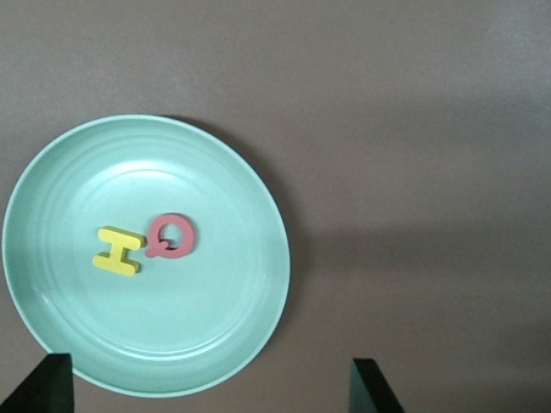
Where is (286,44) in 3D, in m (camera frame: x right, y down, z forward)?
(0.007, -0.105, 0.306)

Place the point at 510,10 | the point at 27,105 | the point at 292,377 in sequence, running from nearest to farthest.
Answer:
the point at 510,10 → the point at 27,105 → the point at 292,377

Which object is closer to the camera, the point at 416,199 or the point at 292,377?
the point at 416,199

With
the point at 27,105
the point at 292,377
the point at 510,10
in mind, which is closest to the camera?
the point at 510,10

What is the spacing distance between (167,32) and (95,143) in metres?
0.09

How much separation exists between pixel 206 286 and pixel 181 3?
7.60 inches

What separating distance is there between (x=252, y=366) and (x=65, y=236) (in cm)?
16.8

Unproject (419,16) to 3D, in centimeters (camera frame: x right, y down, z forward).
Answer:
(9.0, -12.0, 30.1)

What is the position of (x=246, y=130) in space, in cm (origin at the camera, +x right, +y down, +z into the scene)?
(-2.0, -5.1, 31.8)

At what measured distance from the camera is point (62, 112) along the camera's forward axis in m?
0.32

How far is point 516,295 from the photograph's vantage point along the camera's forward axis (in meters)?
0.34

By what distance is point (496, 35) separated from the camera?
0.990ft

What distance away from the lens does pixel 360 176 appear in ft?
1.05

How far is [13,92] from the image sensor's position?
31.8 cm

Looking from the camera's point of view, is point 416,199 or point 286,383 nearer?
point 416,199

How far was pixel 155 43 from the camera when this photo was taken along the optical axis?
0.31 metres

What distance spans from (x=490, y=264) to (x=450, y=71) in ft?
0.43

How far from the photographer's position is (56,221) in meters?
0.33

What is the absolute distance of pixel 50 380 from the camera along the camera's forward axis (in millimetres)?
132

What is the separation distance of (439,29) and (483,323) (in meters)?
0.20

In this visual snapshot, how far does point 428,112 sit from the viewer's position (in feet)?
1.02

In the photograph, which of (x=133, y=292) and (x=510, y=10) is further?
(x=133, y=292)

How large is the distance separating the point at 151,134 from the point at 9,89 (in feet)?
0.36
